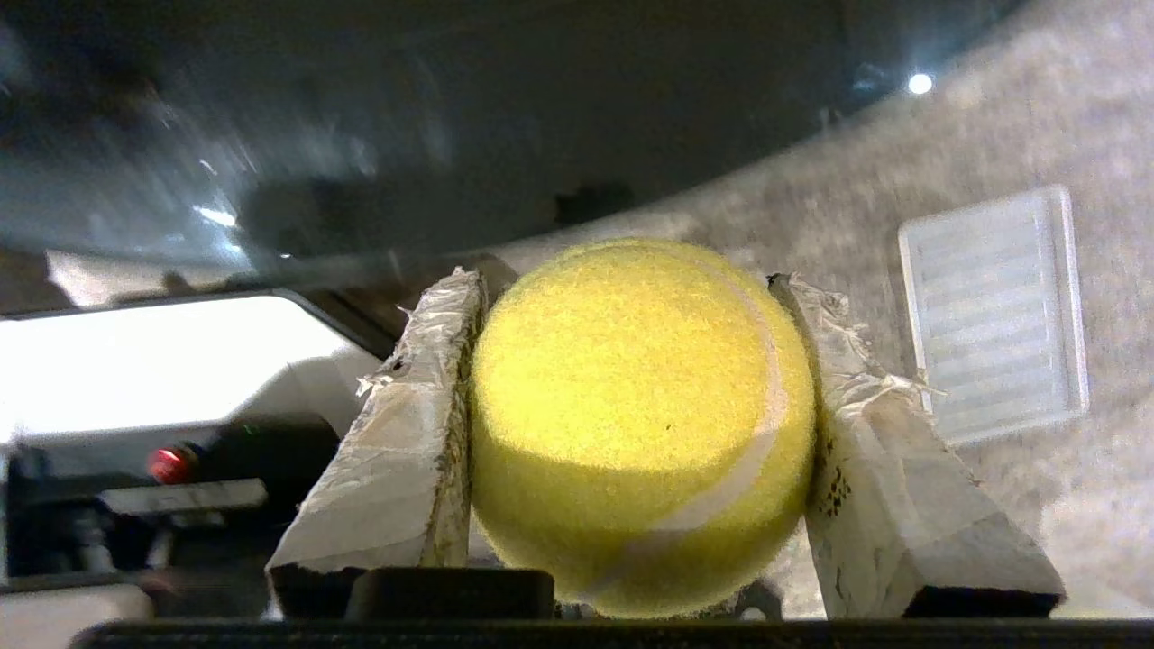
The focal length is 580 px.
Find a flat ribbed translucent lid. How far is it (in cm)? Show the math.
Location: (993, 316)
Opposite edges: (982, 202), (1014, 432)
Span in pixels = √((1014 − 982)² + (432 − 202)²) = 232 px
Real span ≈ 27.0 cm
Distance = focal length × real span / span in pixels = 580 × 27.0 / 232 = 67.5 cm
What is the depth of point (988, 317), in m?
0.652
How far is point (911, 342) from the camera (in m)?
0.660
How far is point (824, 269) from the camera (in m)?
0.652
